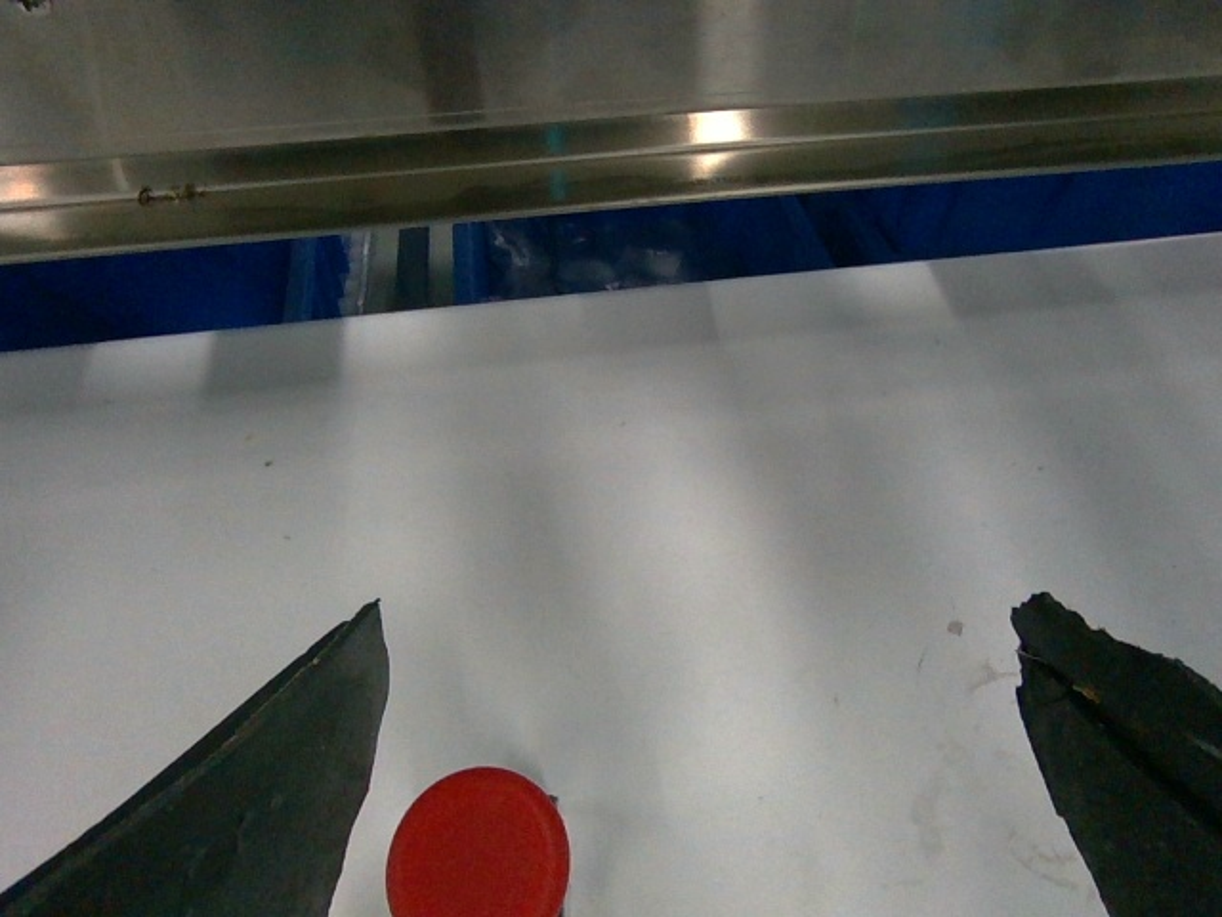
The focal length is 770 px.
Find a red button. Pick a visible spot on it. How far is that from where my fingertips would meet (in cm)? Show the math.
Where the fingertips would meet: at (692, 647), depth ≈ 10.0 cm
Red button: at (482, 841), depth ≈ 15.6 cm
Forward = object depth − fingertip depth = 15.6 − 10.0 = 5.6 cm
Right of the fingertips ≈ -3.8 cm
Down from the fingertips ≈ 5.2 cm
Total distance = √(forward² + right² + down²) = √(5.6² + (-3.8)² + 5.2²) = 8.5 cm
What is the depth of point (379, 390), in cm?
31.3
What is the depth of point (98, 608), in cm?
26.2
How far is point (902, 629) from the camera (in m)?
0.264
